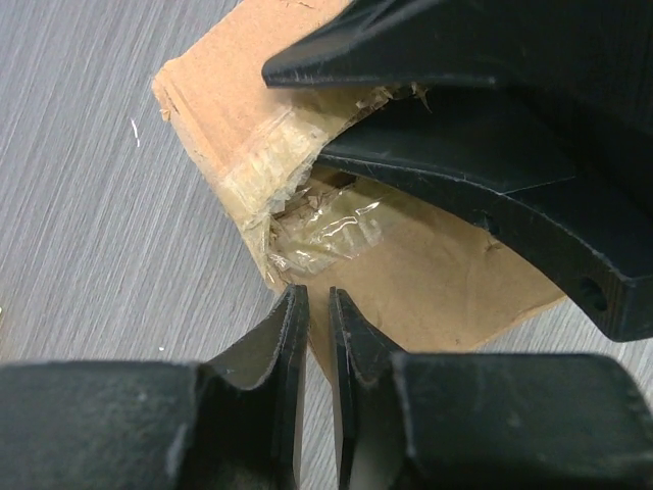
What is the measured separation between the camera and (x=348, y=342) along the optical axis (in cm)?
9.2

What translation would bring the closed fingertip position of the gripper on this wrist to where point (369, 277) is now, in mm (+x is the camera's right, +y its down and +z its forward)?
(20, -7, 5)

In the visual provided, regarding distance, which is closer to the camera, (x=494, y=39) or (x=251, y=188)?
(x=494, y=39)

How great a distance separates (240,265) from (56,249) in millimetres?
157

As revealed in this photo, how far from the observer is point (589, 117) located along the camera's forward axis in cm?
8.7

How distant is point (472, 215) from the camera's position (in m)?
0.110

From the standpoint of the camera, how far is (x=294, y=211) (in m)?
0.163

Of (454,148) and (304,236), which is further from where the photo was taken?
(304,236)

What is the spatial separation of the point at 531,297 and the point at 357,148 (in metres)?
0.082

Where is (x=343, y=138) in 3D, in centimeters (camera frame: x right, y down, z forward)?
(0.5, -3.7, 13.7)

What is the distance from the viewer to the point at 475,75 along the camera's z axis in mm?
81

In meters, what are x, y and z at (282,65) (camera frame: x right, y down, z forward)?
(-0.014, -0.057, 0.126)

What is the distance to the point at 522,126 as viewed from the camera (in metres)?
0.110

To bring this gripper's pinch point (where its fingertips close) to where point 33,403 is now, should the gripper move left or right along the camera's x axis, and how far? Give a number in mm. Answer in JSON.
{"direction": "left", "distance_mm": 20}

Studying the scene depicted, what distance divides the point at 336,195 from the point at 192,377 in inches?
5.23

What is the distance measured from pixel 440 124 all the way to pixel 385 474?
10.5 cm

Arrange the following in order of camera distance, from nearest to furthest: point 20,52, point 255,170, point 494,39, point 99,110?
point 494,39, point 255,170, point 99,110, point 20,52

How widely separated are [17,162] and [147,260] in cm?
15.0

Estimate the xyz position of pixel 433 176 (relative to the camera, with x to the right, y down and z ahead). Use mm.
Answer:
(29, -20, 110)

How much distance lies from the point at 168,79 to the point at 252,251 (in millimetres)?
82

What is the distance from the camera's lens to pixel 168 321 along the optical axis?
0.921 feet

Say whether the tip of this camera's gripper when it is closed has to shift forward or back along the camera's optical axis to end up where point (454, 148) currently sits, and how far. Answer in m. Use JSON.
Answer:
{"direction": "back", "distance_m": 0.037}

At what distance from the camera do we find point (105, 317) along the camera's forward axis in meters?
0.294

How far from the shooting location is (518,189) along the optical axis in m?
0.094

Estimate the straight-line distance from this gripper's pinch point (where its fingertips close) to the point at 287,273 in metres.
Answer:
0.018

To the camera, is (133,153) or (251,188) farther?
(133,153)

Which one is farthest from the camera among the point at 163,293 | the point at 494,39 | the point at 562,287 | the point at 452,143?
the point at 163,293
